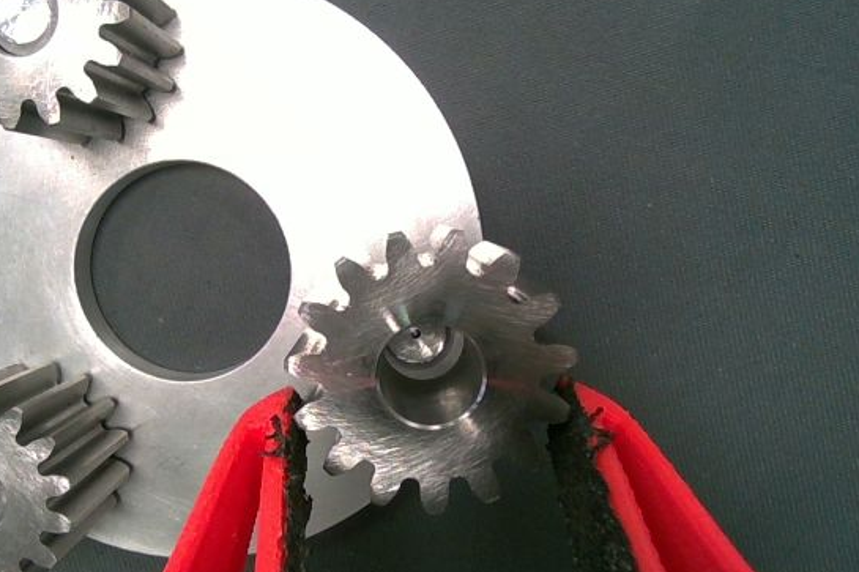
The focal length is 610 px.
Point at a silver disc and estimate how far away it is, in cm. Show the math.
Pixel: (295, 101)
Opposite edges: (19, 361), (355, 22)
Size in pixels = √((355 − 19)² + (361 − 22)²) = 477 px
Actual size ≈ 10.9 cm
Depth = focal length × actual size / size in pixels = 610 × 10.9 / 477 = 13.9 cm
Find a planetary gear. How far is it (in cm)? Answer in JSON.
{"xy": [49, 19], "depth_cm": 11.0}
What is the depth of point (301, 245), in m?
0.137
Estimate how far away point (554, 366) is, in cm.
8.4
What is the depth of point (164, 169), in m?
0.141
